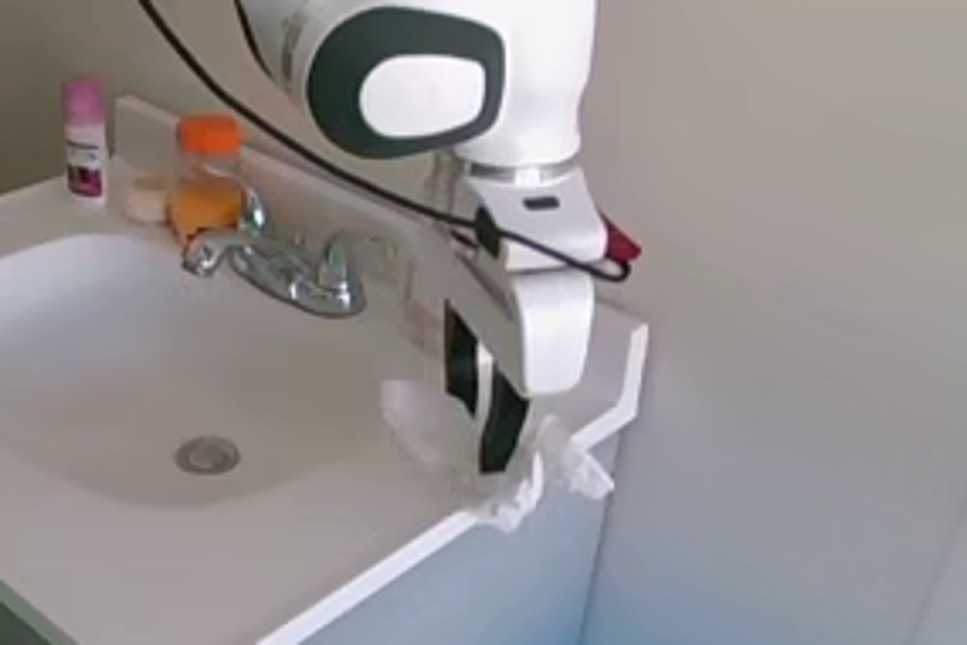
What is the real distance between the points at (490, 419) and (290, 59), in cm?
26.5
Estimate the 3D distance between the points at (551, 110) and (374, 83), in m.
0.115
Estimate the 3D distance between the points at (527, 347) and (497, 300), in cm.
5.1
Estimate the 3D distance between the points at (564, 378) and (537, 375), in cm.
1.8
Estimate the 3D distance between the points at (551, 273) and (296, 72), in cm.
18.1
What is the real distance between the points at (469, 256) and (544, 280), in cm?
9.9
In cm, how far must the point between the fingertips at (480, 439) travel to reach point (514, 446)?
4.7
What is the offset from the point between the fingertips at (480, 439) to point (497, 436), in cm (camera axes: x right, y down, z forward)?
0.5, -0.1, -5.5
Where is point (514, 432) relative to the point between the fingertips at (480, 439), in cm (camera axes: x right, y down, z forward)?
1.7, -0.4, -5.3
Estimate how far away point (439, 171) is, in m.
0.794
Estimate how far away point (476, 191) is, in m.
0.767
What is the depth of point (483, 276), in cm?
82.7
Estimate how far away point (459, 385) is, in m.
0.929
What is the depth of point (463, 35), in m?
0.699
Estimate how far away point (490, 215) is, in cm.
75.6
